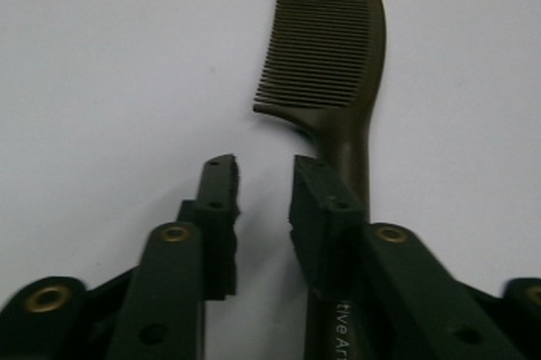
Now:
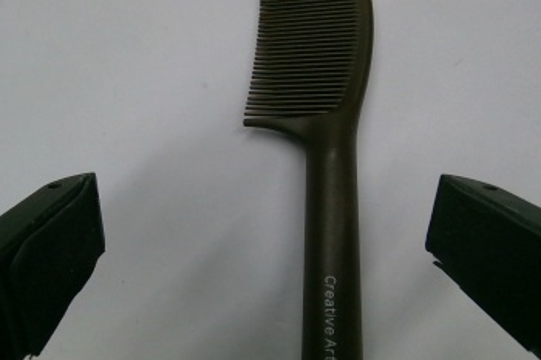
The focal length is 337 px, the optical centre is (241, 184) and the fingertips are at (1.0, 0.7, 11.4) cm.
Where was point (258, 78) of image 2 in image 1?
[272, 68]
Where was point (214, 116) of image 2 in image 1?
[220, 100]
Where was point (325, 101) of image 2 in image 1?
[337, 98]
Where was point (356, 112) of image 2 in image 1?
[369, 110]
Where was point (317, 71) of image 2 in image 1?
[331, 69]
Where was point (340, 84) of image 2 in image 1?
[353, 84]
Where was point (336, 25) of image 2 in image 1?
[350, 29]
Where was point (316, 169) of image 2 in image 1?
[329, 159]
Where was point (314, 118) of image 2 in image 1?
[327, 111]
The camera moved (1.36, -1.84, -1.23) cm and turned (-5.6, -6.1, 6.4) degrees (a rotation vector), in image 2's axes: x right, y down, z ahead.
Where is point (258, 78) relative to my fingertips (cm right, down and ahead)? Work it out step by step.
In image 1: (272, 68)
Lens distortion: small
With the camera's turn undone = (272, 68) rotated by (5.6, 6.1, -6.4) degrees = (295, 23)
Disparity in y = 23 - 78 = -55 px
Pixels from centre = 23 - 184 = -161 px
Depth = (focal length * move down - pixels from centre * move ahead) / disparity = (337 * (-1.84) - (-161) * (-1.23)) / (-55) = (-620.08 - 198.03) / (-55) = -818.11 / (-55) = 14.9 cm
Right of the camera = (x - centre x) * depth / focal length = (258 - 241) * 14.9 / 337 = 0.8 cm
Down from the camera = (y - centre y) * depth / focal length = (78 - 184) * 14.9 / 337 = -4.7 cm
From the fingertips = (right, down, depth) - fingertips = (0.8, -4.7, 14.9) - (1.0, 0.7, 11.4) = (-0.2, -5.4, 3.5) cm
If I closed now, would that point be between the fingertips? no
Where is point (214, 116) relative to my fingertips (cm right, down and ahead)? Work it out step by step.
In image 1: (220, 100)
Lens distortion: small
With the camera's turn undone = (220, 100) rotated by (5.6, 6.1, -6.4) degrees = (244, 65)
Disparity in y = 65 - 116 = -51 px
Pixels from centre = 65 - 184 = -119 px
Depth = (focal length * move down - pixels from centre * move ahead) / disparity = (337 * (-1.84) - (-119) * (-1.23)) / (-51) = (-620.08 - 146.37) / (-51) = -766.45 / (-51) = 15.0 cm
Right of the camera = (x - centre x) * depth / focal length = (214 - 241) * 15.0 / 337 = -1.2 cm
Down from the camera = (y - centre y) * depth / focal length = (116 - 184) * 15.0 / 337 = -3.0 cm
From the fingertips = (right, down, depth) - fingertips = (-1.2, -3.0, 15.0) - (1.0, 0.7, 11.4) = (-2.2, -3.7, 3.6) cm
If I closed now, would that point be between the fingertips? no
